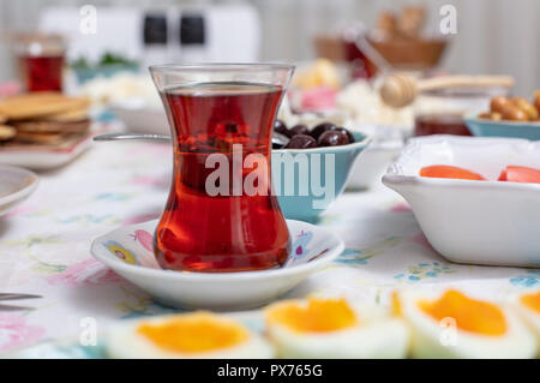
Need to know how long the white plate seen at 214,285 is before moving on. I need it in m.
0.103
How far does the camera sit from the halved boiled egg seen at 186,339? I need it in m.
0.414
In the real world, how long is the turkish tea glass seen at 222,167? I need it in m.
0.092
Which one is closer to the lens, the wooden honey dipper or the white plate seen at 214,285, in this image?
white plate
